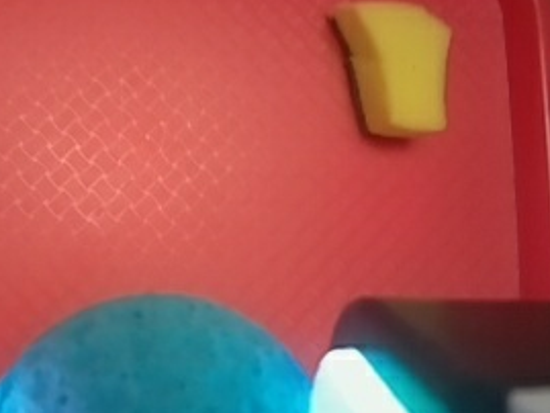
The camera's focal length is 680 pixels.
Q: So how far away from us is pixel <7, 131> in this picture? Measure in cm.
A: 26.4
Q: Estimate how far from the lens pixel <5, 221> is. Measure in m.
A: 0.263
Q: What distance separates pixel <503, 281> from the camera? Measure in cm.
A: 33.5
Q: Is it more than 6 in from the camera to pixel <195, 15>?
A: Yep.
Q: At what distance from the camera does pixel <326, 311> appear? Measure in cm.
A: 30.6
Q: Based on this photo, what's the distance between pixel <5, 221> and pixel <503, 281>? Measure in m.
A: 0.224
